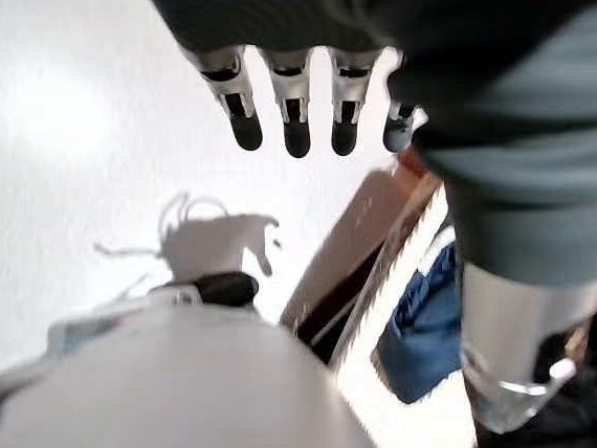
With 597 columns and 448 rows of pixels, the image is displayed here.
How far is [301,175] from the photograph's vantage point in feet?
2.159

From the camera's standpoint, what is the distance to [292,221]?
640 millimetres

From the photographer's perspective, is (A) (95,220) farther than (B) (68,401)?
Yes

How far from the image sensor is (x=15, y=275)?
0.514 m

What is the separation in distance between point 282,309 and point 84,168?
418 mm

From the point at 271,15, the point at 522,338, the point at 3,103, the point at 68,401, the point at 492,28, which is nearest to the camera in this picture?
the point at 492,28

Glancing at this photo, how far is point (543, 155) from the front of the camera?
60 mm

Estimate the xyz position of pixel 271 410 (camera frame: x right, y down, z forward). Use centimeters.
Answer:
(-1.5, 10.6, 18.2)

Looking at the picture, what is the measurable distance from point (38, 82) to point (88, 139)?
0.123 m

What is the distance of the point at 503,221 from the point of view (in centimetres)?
7.6

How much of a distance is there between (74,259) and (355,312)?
486 millimetres

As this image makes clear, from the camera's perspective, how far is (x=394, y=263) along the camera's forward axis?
11.02 inches

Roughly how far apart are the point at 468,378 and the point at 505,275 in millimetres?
80

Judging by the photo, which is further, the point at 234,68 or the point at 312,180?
the point at 312,180

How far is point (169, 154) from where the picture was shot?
60.4 cm

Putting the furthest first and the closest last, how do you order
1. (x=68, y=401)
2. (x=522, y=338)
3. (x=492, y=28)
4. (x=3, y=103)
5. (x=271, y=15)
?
(x=3, y=103)
(x=68, y=401)
(x=522, y=338)
(x=271, y=15)
(x=492, y=28)

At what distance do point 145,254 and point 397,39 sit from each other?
1.909ft

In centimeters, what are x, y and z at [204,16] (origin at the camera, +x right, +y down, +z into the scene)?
(-2.1, -4.7, 7.7)

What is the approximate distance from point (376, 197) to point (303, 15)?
64.0 centimetres

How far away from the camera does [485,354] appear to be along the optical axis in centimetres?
11.5

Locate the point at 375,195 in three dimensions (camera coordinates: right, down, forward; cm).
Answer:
(16.3, -6.1, 69.1)

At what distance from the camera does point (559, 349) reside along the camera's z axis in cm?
10.3
